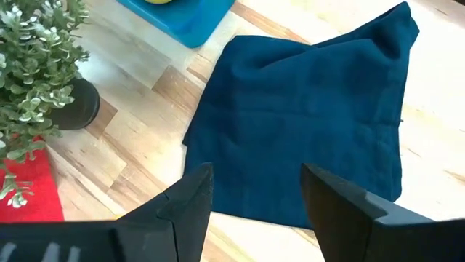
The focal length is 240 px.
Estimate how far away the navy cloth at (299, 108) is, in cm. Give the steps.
Physical size ~ 21.4 cm
Opposite edges: (201, 97), (400, 120)
Size in pixels = sqrt((400 - 201)**2 + (120 - 97)**2) = 200 px
Depth = focal length * physical size / size in pixels = 240 * 21.4 / 200 = 25.7 cm
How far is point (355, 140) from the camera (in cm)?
25.0
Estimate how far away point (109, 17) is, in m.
0.302
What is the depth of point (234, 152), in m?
0.260
